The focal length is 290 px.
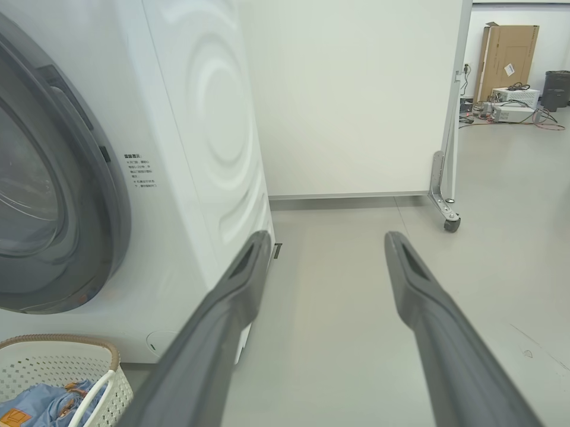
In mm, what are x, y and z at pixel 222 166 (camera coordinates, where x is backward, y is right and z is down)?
(-547, -112, -85)

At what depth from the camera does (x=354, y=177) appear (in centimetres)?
103.5

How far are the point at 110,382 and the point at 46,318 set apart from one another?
206mm

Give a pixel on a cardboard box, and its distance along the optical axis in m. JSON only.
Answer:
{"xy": [506, 54], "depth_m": 2.352}

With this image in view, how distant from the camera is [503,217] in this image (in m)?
0.947

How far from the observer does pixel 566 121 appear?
191.2cm

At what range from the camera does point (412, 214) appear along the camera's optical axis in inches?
41.13

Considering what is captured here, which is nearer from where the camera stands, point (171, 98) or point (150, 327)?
point (171, 98)

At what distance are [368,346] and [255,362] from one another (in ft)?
0.800

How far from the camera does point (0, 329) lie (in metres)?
0.592

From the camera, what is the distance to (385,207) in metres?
1.118

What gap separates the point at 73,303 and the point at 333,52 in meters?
0.855

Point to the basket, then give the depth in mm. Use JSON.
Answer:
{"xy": [43, 361], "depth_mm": 567}

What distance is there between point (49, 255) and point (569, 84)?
3324mm

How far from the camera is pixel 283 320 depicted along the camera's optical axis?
69.2 centimetres

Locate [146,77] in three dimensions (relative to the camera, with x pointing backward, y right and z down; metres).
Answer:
(-0.347, -0.153, -0.151)

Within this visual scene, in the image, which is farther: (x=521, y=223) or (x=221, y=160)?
(x=521, y=223)

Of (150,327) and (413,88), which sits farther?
(413,88)

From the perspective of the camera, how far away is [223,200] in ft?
1.781
